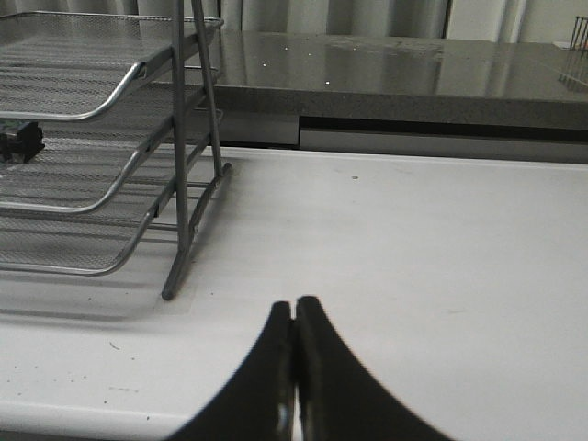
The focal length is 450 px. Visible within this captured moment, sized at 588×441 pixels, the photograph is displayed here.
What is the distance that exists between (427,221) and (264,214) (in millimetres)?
188

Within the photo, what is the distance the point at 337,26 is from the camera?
1206mm

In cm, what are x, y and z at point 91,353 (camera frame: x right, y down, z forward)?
(-14.7, 10.5, 33.6)

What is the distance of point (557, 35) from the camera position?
1.131 metres

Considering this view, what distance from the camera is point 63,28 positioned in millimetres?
570

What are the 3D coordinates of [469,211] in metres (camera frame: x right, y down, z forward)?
(0.215, 0.002, 0.546)

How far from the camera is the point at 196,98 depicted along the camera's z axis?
46.7cm

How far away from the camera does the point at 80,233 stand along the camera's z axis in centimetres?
46.5

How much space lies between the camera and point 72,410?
29.5 centimetres

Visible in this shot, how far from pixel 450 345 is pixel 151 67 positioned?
0.309m

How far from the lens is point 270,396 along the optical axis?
0.234 feet

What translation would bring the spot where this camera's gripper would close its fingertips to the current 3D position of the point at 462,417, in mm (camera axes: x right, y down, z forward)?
(109, 104, 182)

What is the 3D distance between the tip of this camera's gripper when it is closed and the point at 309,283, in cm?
30.0

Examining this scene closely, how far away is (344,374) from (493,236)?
0.470m

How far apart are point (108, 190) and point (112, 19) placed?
0.377 metres

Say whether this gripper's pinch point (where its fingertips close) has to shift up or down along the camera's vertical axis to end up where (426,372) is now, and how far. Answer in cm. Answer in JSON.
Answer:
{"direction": "down", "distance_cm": 8.6}

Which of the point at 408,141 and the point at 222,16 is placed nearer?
the point at 408,141

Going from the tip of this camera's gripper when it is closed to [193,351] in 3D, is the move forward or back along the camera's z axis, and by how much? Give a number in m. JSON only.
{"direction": "forward", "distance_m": 0.223}

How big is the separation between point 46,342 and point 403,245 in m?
0.335

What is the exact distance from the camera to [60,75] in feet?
1.327

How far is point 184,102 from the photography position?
0.397 metres

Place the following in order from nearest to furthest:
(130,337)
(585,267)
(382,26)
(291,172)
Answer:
(130,337), (585,267), (291,172), (382,26)

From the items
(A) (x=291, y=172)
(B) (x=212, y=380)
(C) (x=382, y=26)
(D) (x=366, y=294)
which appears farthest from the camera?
(C) (x=382, y=26)

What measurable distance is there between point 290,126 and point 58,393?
0.477 metres

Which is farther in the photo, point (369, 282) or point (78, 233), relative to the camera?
point (78, 233)

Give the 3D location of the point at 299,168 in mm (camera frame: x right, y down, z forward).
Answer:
(11, -58, 638)

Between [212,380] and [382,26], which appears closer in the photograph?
[212,380]
